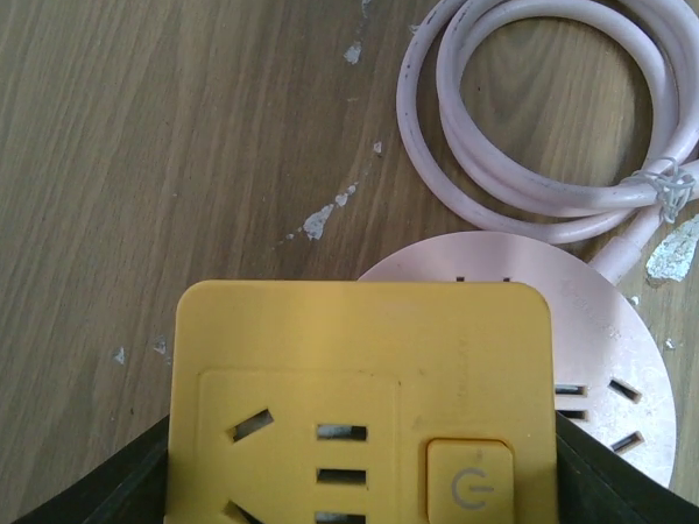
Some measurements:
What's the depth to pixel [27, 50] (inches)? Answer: 7.1 inches
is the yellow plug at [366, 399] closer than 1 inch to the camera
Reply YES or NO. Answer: NO
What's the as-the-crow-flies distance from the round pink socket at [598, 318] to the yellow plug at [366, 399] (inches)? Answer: 3.4 inches
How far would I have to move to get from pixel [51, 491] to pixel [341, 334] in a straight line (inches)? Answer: 5.8 inches
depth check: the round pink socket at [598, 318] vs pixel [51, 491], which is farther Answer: pixel [51, 491]
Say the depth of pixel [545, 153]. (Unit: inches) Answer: 6.4 inches
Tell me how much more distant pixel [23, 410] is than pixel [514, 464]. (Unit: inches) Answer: 3.7 inches
